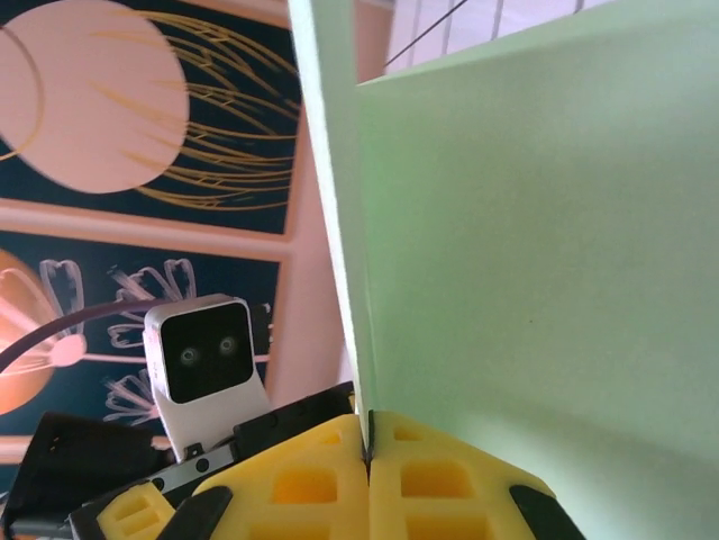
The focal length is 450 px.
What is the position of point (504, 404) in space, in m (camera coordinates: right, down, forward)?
(0.068, 0.060, 0.205)

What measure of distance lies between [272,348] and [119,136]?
386mm

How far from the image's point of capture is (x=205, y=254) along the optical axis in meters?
0.679

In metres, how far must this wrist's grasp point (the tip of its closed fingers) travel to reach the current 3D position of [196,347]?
0.129

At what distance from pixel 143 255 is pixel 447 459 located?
2.227ft

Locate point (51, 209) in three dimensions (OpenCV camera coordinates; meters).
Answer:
(-0.433, -0.091, 0.618)

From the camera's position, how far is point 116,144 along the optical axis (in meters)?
0.626

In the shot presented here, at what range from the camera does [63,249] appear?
0.629m

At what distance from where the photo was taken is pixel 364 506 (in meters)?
0.058

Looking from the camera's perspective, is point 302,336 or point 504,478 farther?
point 302,336

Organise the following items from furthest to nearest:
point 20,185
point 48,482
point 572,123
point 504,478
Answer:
point 20,185, point 48,482, point 572,123, point 504,478

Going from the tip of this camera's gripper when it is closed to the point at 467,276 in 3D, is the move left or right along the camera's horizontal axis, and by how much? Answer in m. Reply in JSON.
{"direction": "right", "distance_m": 0.050}

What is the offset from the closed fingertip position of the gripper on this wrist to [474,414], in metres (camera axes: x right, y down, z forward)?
(0.053, 0.032, 0.117)

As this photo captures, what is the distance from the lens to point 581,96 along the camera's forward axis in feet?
0.622

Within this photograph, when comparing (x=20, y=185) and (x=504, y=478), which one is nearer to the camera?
(x=504, y=478)

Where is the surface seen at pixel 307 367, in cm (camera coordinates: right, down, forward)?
(-8.7, 15.4, 74.3)

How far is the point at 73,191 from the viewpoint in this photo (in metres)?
0.622

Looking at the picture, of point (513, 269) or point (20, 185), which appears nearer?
point (513, 269)

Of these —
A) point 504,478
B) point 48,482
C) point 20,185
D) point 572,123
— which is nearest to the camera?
point 504,478

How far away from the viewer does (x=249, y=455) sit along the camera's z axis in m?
0.205

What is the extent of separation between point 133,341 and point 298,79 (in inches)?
18.29

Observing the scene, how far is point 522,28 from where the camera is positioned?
0.329 m

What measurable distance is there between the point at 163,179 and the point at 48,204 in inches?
6.18

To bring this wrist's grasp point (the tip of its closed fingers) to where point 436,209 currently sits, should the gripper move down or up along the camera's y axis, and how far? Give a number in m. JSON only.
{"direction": "up", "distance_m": 0.066}

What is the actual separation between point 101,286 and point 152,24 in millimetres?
378

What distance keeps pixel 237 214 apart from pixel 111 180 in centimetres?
18.0

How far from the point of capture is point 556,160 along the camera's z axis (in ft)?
0.635
